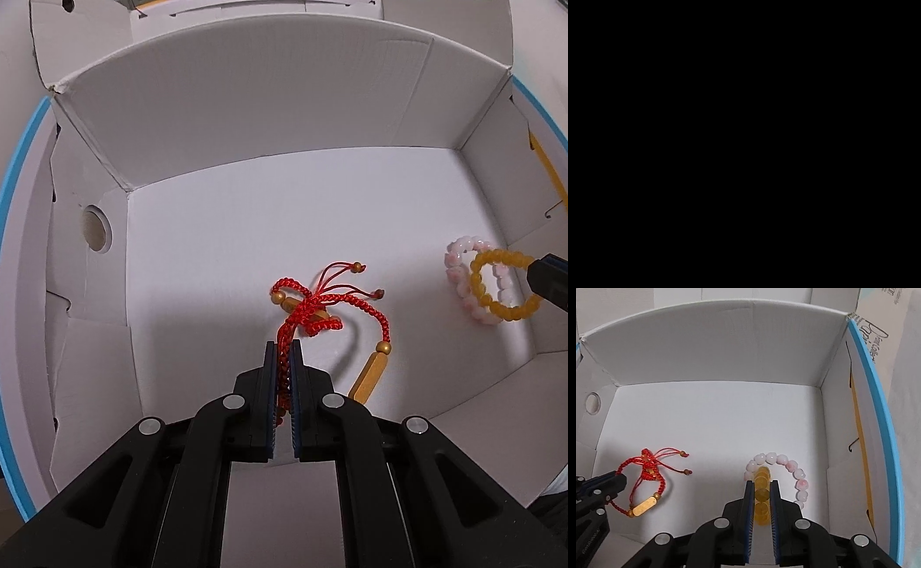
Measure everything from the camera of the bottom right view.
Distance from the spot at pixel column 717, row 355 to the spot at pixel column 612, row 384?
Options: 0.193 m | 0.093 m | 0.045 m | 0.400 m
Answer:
0.193 m
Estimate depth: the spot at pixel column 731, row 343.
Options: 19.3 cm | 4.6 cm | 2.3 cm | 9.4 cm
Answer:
19.3 cm
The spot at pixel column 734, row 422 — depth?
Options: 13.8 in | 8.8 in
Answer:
8.8 in
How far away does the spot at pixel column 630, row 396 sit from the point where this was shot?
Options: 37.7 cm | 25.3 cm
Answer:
25.3 cm
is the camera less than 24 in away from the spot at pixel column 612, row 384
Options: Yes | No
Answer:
Yes
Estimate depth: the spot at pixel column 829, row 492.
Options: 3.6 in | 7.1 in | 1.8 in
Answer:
7.1 in
